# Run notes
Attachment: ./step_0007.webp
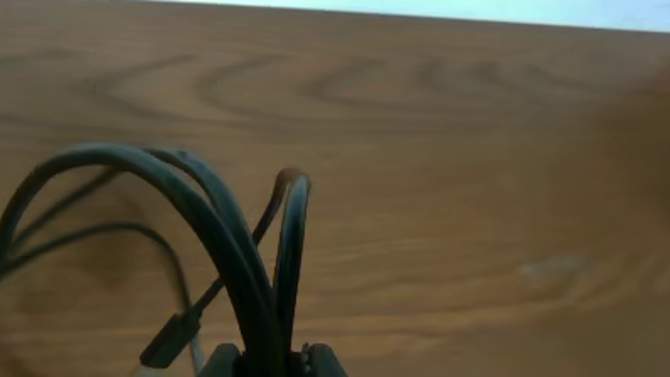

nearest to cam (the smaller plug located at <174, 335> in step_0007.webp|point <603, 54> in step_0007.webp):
The smaller plug located at <174, 335> in step_0007.webp.
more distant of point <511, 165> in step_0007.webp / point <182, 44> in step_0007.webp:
Point <511, 165> in step_0007.webp.
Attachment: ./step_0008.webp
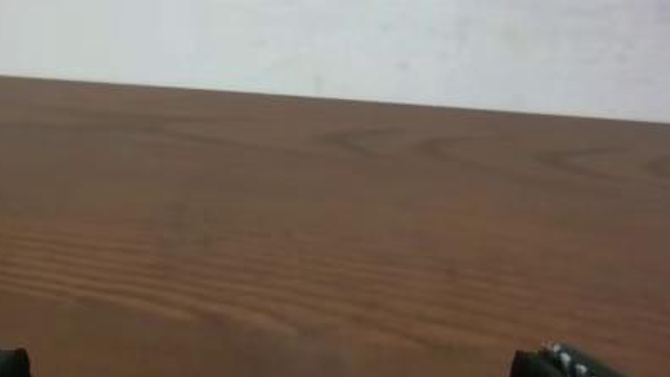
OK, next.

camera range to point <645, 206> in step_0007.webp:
63.2 cm.
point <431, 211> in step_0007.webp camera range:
50.4 cm.
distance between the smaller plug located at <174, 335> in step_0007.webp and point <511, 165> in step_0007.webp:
37.7 cm.
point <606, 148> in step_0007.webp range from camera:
65.5 cm.
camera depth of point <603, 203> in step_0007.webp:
60.6 cm.
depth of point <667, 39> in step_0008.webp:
56.8 cm.
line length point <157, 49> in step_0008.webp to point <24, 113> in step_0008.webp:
15.9 cm.
